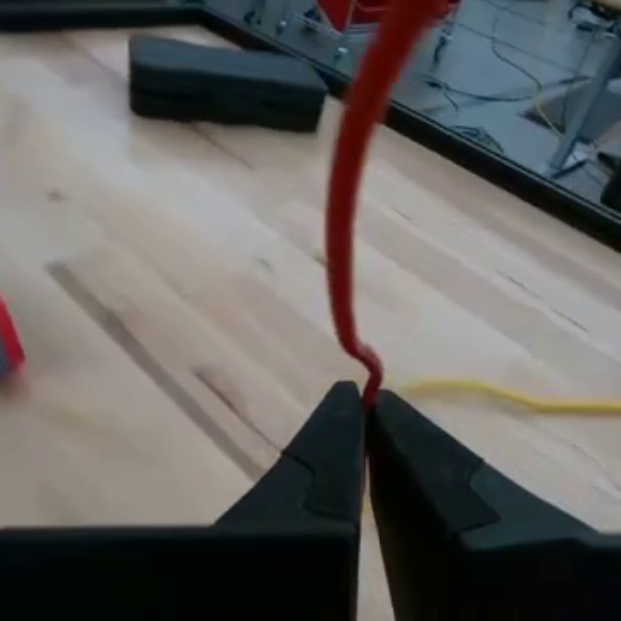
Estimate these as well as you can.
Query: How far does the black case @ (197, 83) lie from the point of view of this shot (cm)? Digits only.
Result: 43.1
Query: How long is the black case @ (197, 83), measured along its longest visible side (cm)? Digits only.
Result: 15.4
